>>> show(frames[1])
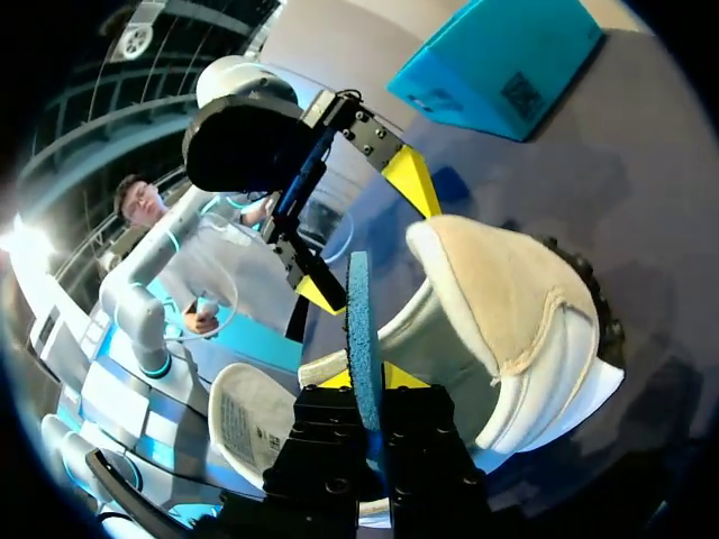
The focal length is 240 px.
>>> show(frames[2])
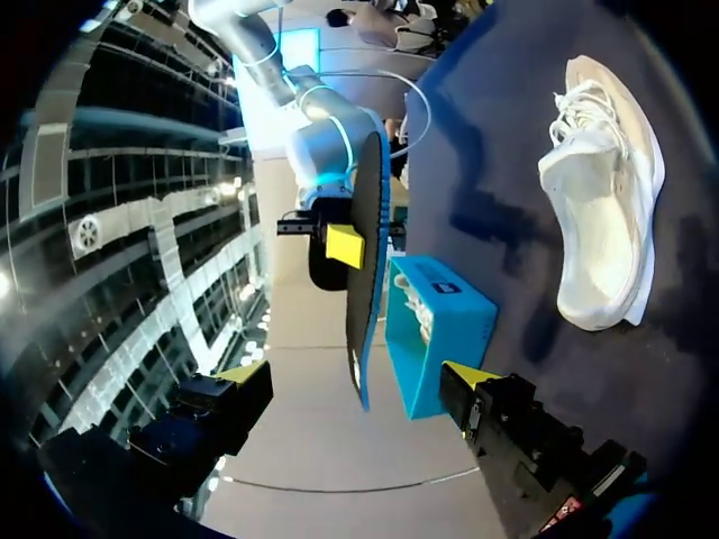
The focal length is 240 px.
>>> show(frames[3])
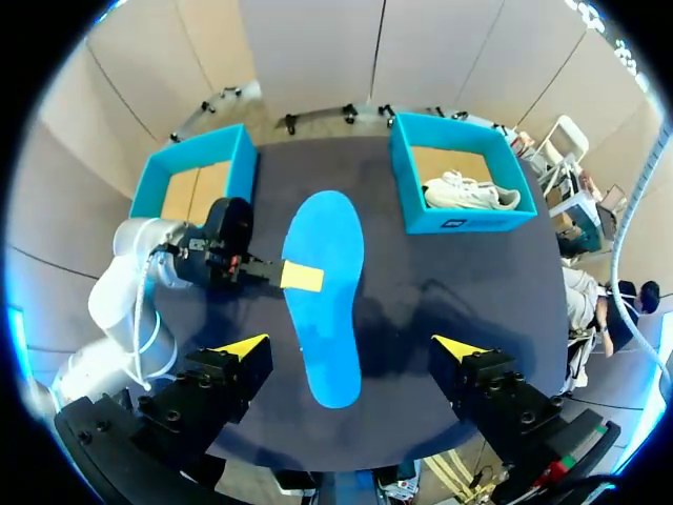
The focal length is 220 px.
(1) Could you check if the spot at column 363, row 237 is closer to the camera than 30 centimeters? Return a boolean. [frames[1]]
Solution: False
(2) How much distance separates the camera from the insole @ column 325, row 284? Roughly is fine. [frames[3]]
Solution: 22 centimeters
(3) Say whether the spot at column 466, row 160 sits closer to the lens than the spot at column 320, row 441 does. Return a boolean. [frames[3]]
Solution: False
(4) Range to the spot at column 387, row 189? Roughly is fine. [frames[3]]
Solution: 58 centimeters
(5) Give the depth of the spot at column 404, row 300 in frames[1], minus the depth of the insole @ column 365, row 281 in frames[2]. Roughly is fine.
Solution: 13 centimeters
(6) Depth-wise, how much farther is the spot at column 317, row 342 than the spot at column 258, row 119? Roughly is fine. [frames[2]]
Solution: 92 centimeters
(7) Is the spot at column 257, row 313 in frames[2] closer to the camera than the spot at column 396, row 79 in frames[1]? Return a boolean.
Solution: False
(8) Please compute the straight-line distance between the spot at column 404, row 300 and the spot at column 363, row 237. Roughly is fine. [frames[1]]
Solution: 29 centimeters
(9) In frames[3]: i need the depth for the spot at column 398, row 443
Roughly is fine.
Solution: 42 centimeters
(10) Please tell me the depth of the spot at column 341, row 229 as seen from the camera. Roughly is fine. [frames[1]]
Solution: 80 centimeters
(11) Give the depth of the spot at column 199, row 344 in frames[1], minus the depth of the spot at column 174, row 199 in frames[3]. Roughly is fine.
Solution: 131 centimeters
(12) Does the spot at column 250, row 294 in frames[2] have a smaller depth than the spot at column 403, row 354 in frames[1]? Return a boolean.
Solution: False
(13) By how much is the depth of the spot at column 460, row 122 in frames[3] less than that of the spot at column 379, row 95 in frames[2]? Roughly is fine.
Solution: 117 centimeters
